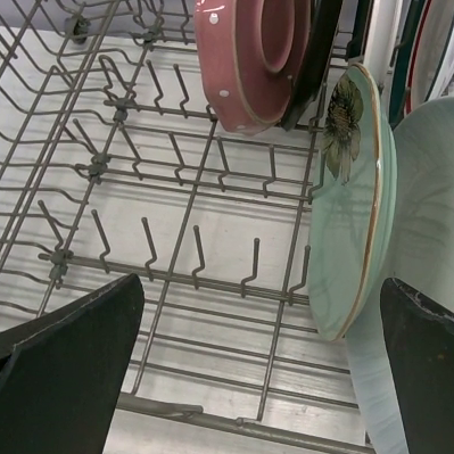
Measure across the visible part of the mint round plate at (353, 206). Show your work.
Real size: about 16.5 cm
Opposite edges: (342, 336), (365, 68)
Apparent size = sqrt((365 - 342)^2 + (336 - 68)^2) = 269 px
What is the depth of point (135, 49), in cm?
54.9
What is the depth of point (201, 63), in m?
0.325
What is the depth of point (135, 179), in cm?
49.3
